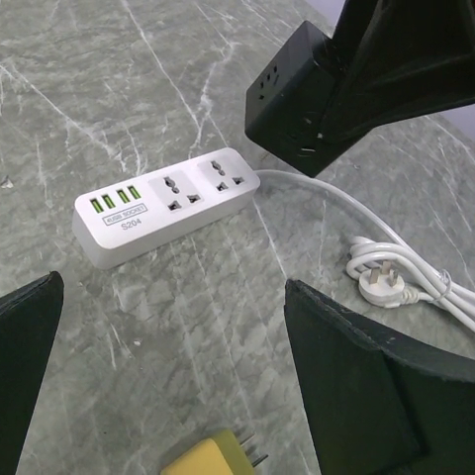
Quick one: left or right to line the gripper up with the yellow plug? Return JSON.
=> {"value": "right"}
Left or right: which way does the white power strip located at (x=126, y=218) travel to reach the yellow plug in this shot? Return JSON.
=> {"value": "right"}
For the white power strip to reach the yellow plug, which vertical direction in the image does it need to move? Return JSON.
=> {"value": "down"}
